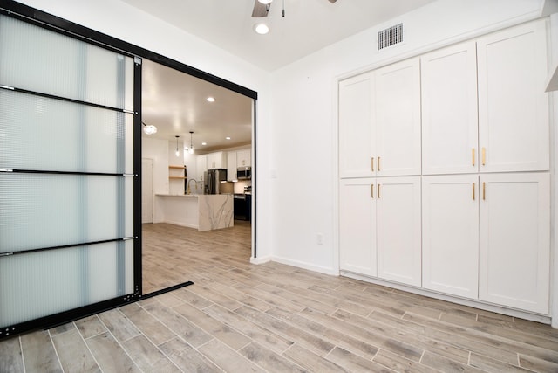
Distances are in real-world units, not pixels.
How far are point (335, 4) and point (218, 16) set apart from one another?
1.18 meters

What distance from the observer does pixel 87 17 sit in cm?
209

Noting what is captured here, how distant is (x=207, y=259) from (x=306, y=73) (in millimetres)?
3017

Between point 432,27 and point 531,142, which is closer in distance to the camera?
point 531,142

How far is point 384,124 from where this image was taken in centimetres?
269

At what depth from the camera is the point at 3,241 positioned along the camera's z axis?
5.74 feet

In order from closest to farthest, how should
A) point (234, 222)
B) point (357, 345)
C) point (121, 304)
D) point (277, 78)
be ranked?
1. point (357, 345)
2. point (121, 304)
3. point (277, 78)
4. point (234, 222)

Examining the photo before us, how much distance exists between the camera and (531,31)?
195cm

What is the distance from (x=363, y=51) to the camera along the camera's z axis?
2.83 m

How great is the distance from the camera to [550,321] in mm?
1875

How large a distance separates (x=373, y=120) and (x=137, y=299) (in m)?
3.01

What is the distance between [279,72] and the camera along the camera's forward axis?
3.69 meters

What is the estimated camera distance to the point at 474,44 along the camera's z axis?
2.18m

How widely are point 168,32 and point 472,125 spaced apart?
3096 mm

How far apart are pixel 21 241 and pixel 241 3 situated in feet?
8.84

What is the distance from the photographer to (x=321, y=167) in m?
3.18

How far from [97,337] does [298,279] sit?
190 cm

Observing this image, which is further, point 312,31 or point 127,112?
point 312,31

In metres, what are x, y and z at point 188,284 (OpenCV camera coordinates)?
(-1.00, 1.08, 2.76)

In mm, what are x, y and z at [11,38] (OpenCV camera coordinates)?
(-1913, -1055, 1783)

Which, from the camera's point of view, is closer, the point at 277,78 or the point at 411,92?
the point at 411,92

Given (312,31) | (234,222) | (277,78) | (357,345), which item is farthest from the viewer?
(234,222)

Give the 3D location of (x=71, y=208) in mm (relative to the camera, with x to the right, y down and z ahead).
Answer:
(-1685, 177, 2027)
